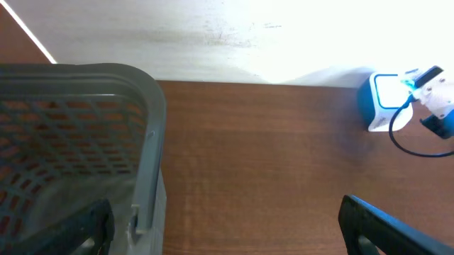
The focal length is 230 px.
**Question:** hmm, the grey basket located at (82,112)... left of my hand or right?
**Answer:** left

**Question:** The grey basket — how far ahead of the fingertips along the approach axis, in inches? Digits only.
**Answer:** 7

